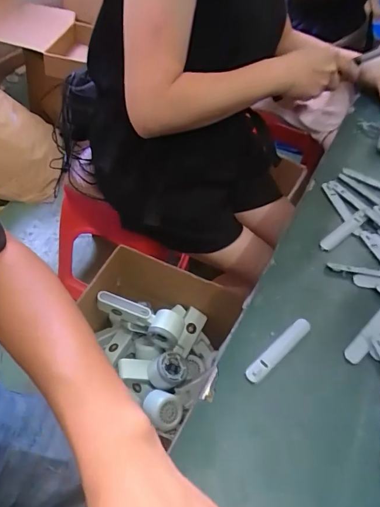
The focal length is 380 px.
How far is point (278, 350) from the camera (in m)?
0.379
